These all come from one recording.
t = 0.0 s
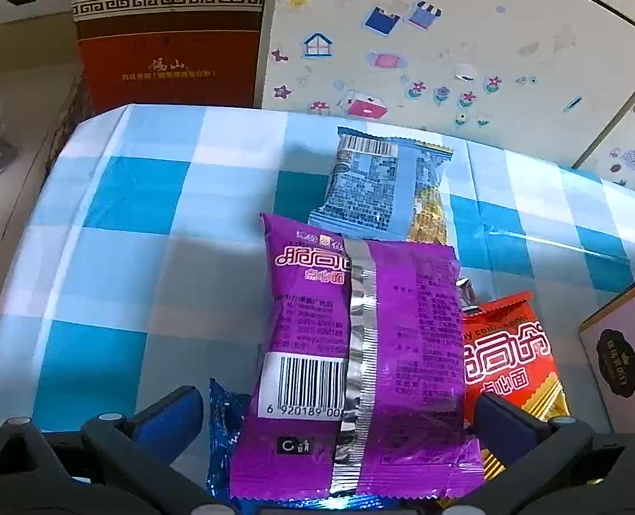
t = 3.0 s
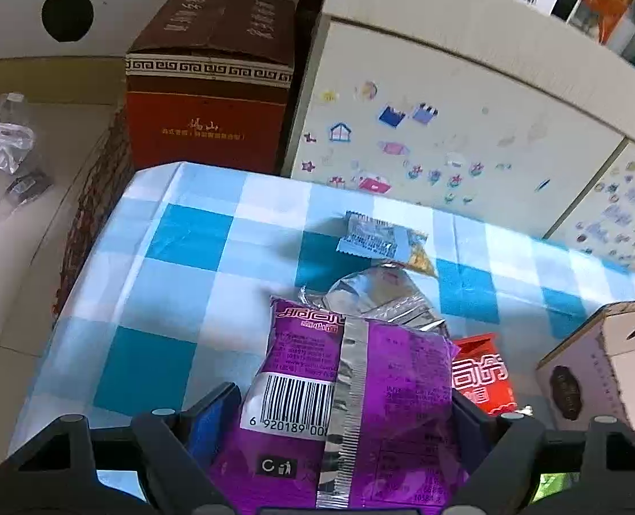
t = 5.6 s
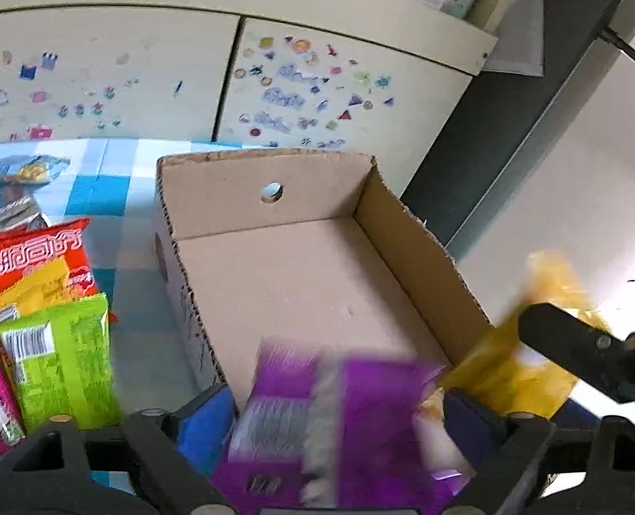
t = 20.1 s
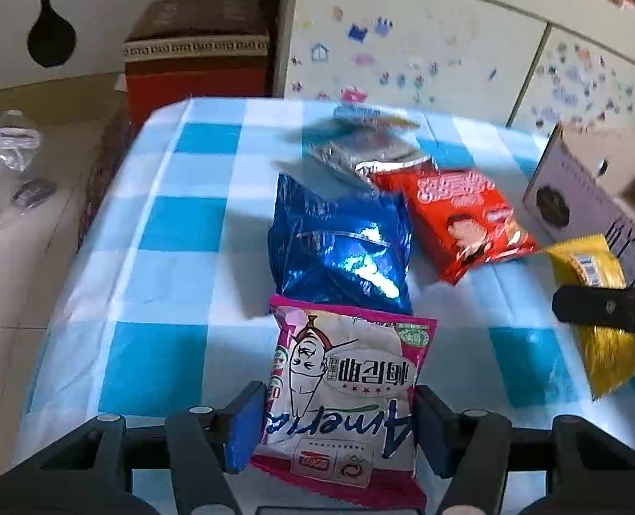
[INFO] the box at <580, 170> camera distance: 272 mm.
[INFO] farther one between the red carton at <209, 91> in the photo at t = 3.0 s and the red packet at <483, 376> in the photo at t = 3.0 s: The red carton.
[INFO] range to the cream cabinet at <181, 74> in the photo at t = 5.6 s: 362 mm.
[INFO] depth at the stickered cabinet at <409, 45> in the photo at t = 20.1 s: 380 mm.
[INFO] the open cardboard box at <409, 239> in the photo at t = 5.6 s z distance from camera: 345 mm.
